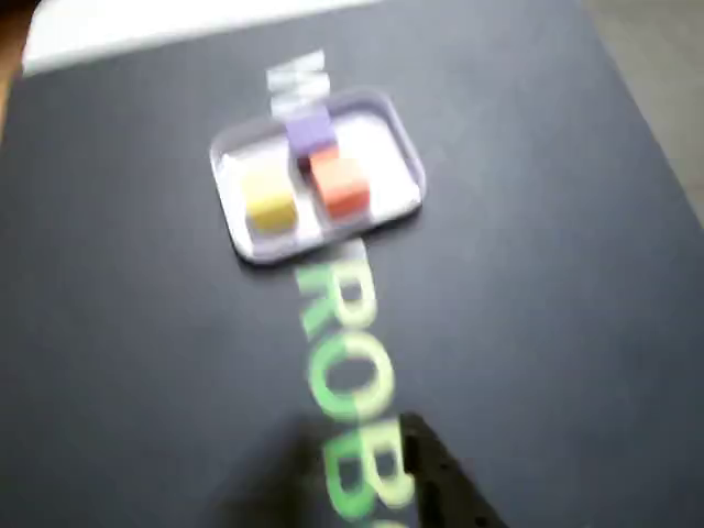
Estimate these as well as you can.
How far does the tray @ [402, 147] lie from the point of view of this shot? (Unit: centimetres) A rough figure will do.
It's roughly 24 cm from the lens.
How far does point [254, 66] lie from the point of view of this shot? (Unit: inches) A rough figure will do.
10 in, roughly.
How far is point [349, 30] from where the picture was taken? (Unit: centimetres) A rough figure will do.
About 26 cm.
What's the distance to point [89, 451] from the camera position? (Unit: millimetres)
Its depth is about 185 mm.
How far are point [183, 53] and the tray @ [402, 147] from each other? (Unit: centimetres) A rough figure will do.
16 cm
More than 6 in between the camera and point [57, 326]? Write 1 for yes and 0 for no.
1
